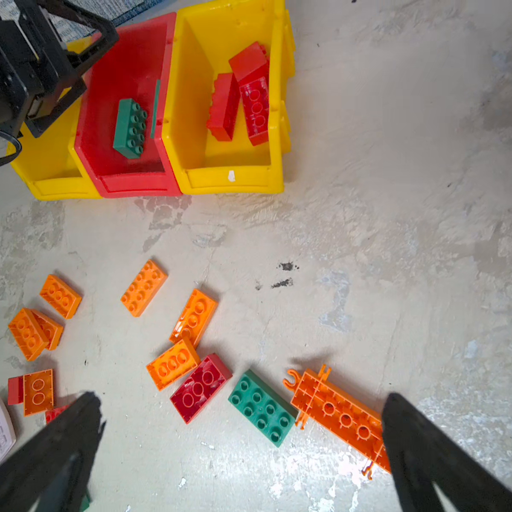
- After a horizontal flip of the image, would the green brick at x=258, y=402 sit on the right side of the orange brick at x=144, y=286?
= no
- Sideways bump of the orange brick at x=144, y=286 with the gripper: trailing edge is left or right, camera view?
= right
